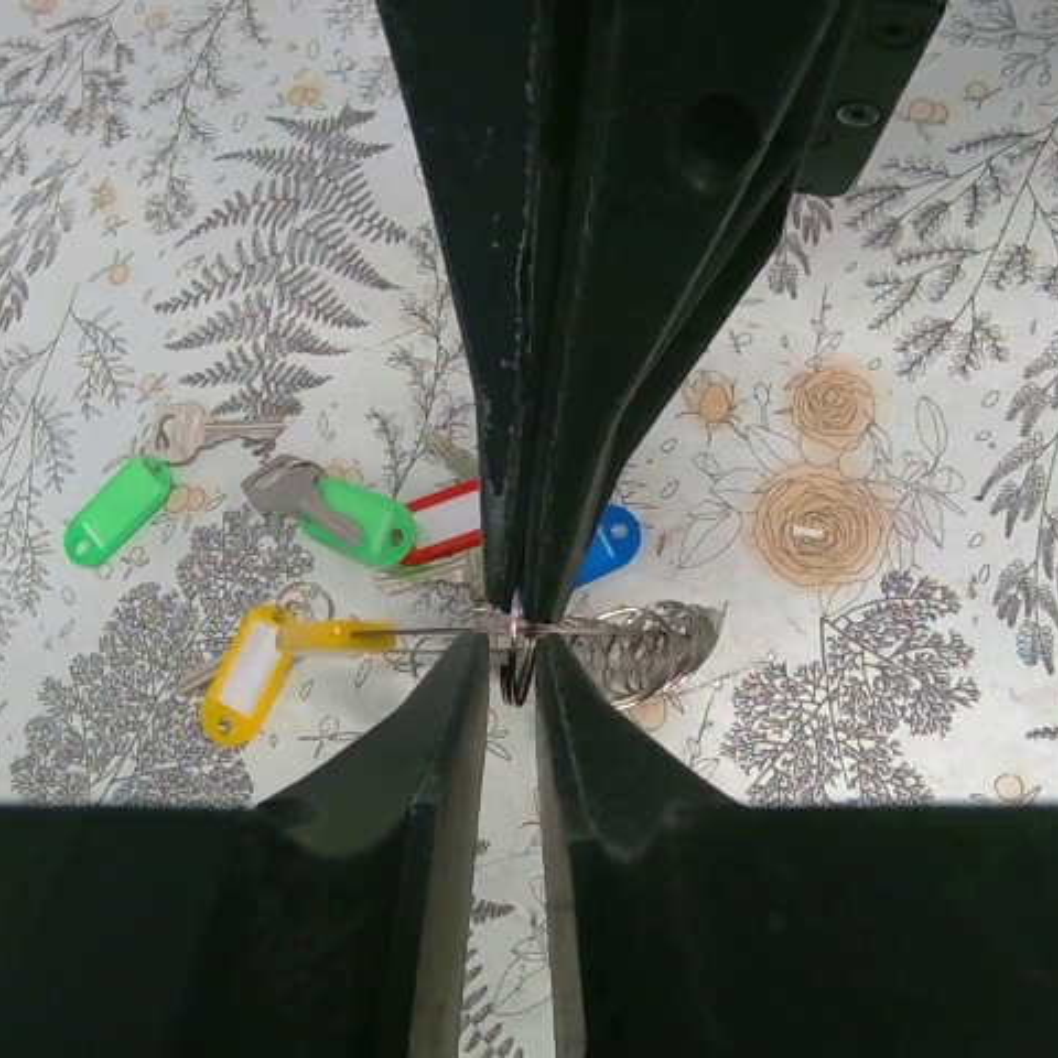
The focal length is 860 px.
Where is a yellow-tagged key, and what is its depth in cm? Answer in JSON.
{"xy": [254, 671], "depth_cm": 28.1}
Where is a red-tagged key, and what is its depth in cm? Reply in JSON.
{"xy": [446, 516], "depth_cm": 28.8}
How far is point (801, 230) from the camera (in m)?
0.30
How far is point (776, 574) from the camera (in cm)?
26.4
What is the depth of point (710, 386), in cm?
28.6
